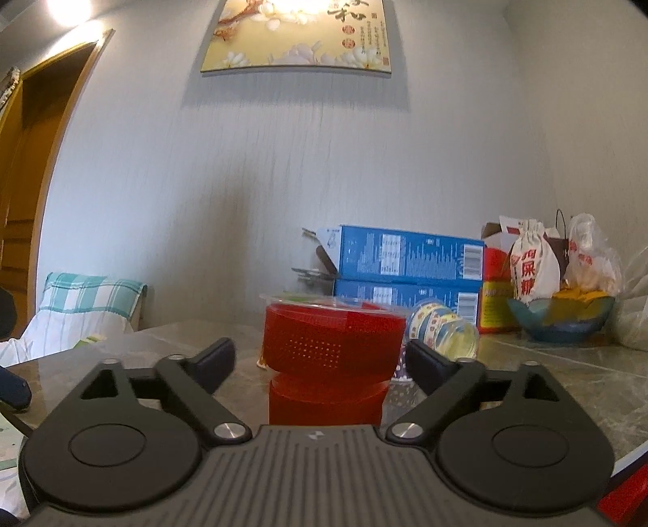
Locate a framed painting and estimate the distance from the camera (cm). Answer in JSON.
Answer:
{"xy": [297, 34], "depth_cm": 89.2}

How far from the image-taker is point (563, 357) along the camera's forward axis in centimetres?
30.1

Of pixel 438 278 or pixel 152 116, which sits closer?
pixel 438 278

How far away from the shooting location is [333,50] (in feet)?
2.922

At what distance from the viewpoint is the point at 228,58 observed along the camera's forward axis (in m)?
0.880

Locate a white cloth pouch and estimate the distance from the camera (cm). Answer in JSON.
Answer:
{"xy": [532, 264], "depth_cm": 47.2}

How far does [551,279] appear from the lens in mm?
448

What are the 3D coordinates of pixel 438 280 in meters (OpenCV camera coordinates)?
(0.241, 0.018, 0.585)

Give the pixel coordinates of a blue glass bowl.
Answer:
(560, 326)

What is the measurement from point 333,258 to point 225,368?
0.481 meters

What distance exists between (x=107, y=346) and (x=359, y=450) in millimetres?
320

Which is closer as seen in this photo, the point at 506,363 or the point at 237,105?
the point at 506,363

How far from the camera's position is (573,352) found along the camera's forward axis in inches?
12.57

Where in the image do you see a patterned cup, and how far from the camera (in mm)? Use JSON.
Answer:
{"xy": [443, 330], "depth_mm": 304}

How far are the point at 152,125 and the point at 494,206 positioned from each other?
48.87 inches

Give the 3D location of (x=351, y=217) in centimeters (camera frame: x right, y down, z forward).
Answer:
(9.2, -15.9, 87.3)

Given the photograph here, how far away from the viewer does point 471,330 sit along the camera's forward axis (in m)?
0.306

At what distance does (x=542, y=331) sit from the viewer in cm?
43.6

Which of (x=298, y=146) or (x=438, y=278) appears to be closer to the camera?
(x=438, y=278)

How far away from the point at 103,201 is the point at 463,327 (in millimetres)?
1138

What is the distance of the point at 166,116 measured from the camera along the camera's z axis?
0.886 m
